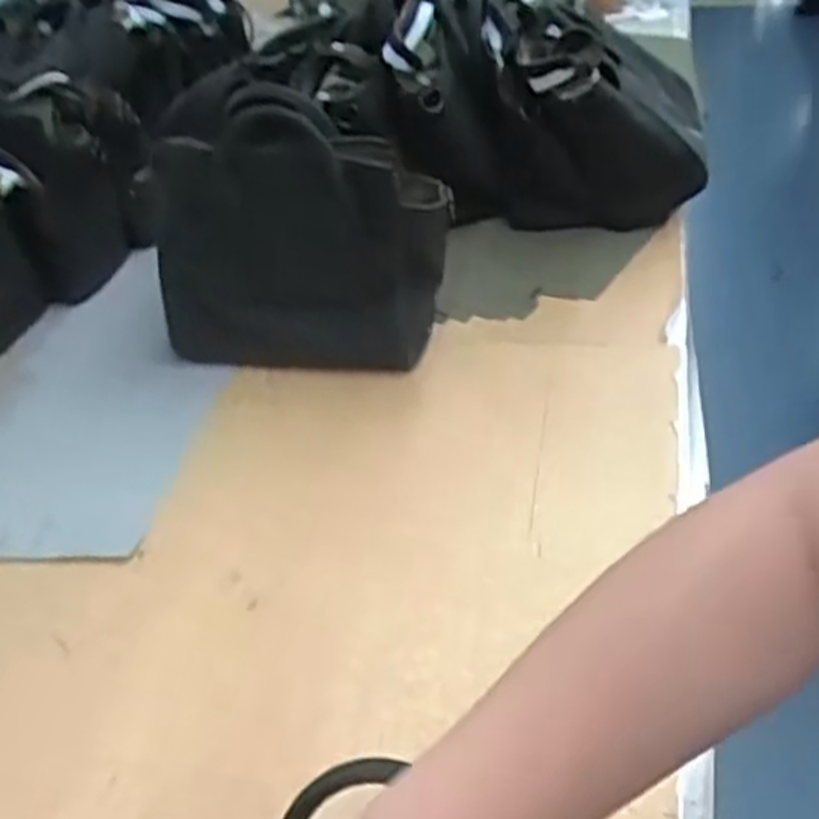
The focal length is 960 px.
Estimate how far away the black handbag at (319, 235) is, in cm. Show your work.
Edge pixels: (243, 62), (243, 365)
Actual span: about 26.9 cm
Span in the image = 365 - 62 = 303 px
Depth = focal length * actual span / span in the image = 960 * 26.9 / 303 = 85.2 cm
